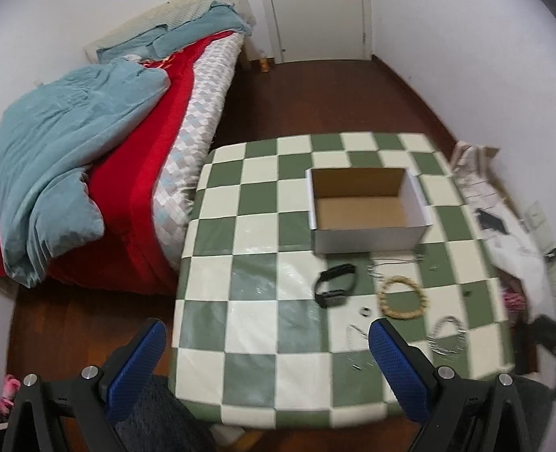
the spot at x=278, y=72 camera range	185.1 centimeters
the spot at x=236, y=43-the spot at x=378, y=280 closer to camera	the spot at x=378, y=280
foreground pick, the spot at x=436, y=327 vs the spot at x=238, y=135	the spot at x=436, y=327
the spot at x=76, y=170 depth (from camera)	45.5 centimeters
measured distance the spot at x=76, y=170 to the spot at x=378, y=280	70.3 centimeters
